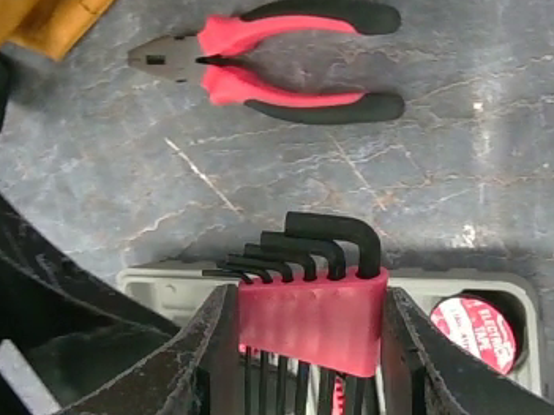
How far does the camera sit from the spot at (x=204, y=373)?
94mm

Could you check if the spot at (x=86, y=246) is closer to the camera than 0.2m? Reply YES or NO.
NO

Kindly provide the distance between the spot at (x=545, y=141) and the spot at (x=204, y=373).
208mm

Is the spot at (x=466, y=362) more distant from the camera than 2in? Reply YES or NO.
YES

